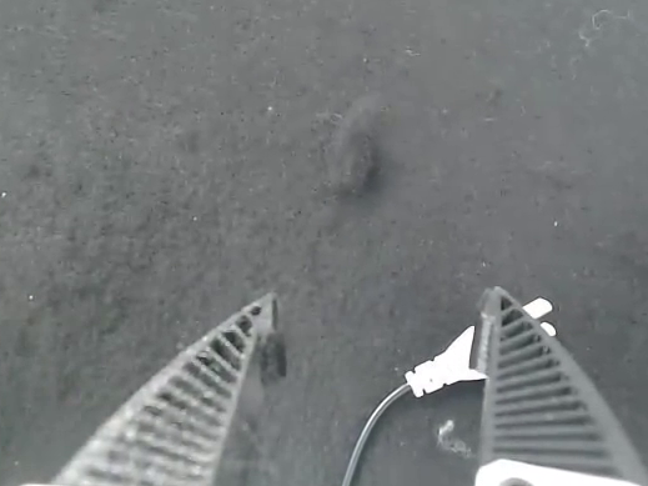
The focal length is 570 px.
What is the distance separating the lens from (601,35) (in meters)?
0.250

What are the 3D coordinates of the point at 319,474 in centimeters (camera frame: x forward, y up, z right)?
(18.3, -7.4, -0.2)

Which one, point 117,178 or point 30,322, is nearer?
point 30,322

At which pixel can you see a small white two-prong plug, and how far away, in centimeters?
(443, 375), 19.1 centimeters

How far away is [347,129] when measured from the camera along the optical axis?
231mm

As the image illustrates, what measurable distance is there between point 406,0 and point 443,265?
128 mm

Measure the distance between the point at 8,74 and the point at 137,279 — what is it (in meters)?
0.111

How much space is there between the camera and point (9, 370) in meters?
0.194

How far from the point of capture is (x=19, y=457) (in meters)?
0.184

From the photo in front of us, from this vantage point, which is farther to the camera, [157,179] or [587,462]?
[157,179]

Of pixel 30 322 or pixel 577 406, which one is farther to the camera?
pixel 30 322

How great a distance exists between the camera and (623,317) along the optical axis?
0.202 meters

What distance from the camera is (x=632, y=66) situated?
9.60 inches

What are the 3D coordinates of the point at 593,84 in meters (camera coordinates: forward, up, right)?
(0.240, 0.068, 0.115)

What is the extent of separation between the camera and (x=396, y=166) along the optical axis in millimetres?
225

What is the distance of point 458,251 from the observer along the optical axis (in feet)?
0.694

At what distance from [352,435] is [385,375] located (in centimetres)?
2.2

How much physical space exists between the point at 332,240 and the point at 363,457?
3.01 inches
